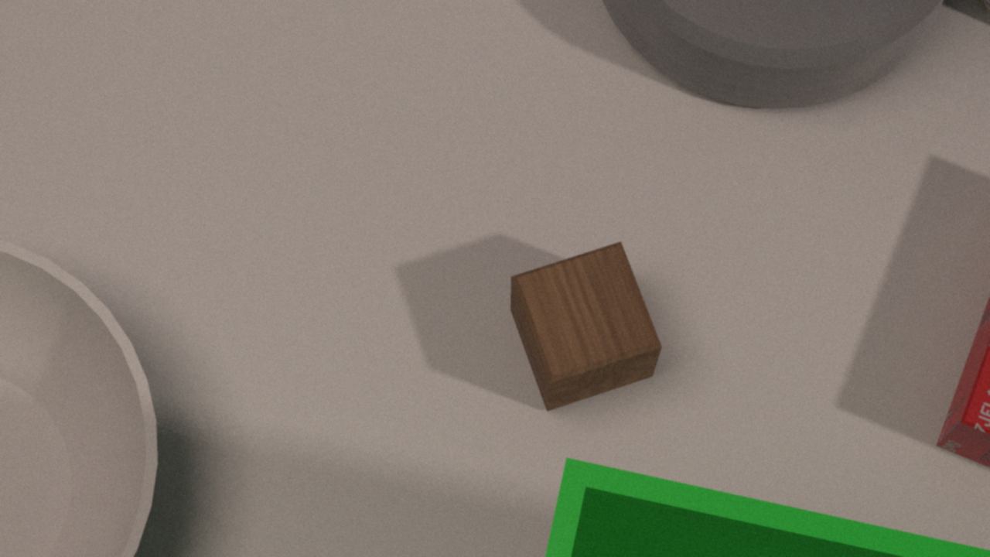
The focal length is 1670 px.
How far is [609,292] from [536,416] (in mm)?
46

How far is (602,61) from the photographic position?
513 millimetres

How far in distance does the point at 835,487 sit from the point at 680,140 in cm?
11.4

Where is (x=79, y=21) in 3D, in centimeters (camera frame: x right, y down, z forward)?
(-12.9, -8.0, 51.8)

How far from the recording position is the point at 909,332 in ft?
1.588

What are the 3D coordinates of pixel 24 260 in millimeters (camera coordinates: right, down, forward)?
(-128, -5, 453)

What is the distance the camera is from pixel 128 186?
1.640 ft

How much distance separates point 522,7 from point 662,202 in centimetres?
7.7

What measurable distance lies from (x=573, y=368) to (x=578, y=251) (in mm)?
55

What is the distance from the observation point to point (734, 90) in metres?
0.496

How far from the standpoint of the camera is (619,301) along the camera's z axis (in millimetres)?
454

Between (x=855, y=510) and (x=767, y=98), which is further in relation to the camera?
(x=767, y=98)

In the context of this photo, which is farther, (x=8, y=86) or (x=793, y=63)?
(x=8, y=86)

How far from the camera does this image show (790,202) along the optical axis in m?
0.497

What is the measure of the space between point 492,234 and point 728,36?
8.9 cm

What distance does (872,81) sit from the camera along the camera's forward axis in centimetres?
50.3

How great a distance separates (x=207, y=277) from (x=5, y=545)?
0.310 ft

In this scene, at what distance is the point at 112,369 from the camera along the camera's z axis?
454mm

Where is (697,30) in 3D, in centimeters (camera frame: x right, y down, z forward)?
(5.8, -7.1, 47.8)

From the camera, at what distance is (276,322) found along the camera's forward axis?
0.486 m
